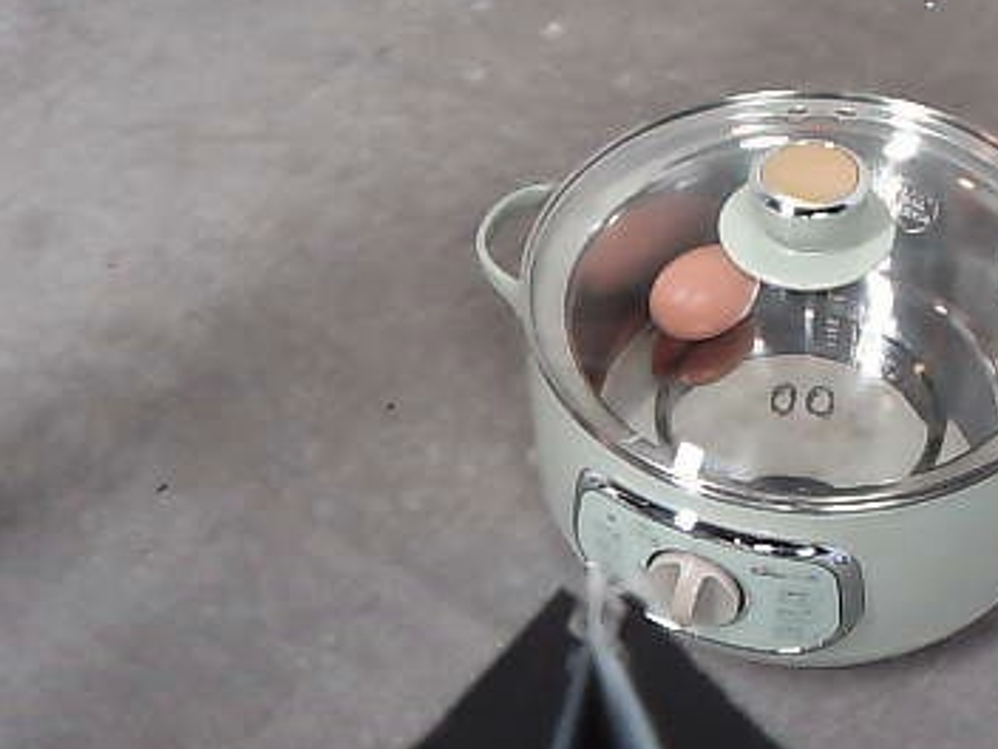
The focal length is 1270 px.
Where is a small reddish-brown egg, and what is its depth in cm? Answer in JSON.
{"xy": [701, 296], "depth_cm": 60.6}
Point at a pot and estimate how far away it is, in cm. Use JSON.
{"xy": [826, 517], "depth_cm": 46.1}
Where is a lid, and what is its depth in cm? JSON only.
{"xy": [908, 347], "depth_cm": 63.0}
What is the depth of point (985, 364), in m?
0.584
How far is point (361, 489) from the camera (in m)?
0.644
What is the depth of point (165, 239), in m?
0.772
